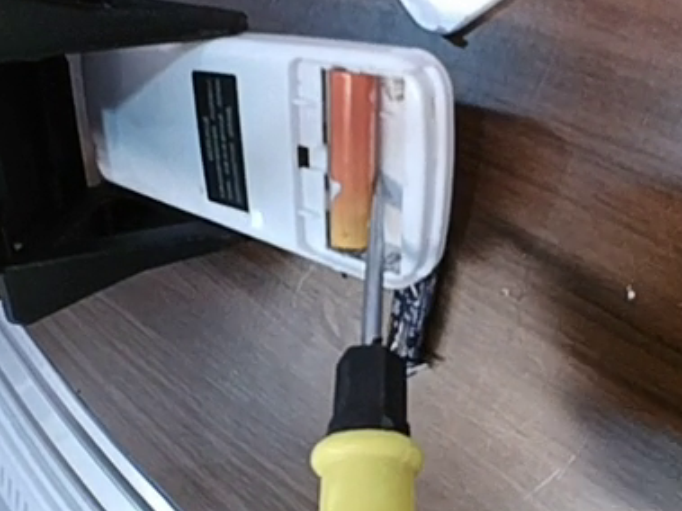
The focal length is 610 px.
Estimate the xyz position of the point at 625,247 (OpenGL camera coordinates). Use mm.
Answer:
(64, 2, -128)

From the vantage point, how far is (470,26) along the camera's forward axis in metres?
0.15

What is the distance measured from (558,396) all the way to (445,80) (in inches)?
3.09

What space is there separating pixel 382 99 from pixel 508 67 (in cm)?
3.8

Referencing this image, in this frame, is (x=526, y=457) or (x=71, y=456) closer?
(x=526, y=457)

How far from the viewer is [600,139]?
0.428 feet

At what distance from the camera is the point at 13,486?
12.48 inches

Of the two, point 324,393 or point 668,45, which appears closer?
point 668,45

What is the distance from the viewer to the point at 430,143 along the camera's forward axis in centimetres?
12.4

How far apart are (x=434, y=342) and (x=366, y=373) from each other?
5.9 centimetres

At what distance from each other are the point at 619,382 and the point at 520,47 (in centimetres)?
8.4

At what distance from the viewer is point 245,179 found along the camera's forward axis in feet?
0.51

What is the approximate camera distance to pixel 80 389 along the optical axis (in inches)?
10.38

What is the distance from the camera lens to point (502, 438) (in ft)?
0.48

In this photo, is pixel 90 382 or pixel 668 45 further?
pixel 90 382

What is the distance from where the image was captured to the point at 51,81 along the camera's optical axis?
0.18 meters

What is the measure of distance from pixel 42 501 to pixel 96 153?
215 mm

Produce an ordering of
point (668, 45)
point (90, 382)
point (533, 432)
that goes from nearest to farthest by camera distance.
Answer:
1. point (668, 45)
2. point (533, 432)
3. point (90, 382)

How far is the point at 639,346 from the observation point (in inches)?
4.98

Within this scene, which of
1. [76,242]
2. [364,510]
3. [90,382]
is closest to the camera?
[364,510]

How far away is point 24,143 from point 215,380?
102 millimetres

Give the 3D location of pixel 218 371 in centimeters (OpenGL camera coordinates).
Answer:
(-4.2, -4.0, -20.5)

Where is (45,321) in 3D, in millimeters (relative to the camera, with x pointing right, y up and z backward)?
(-148, -33, -282)
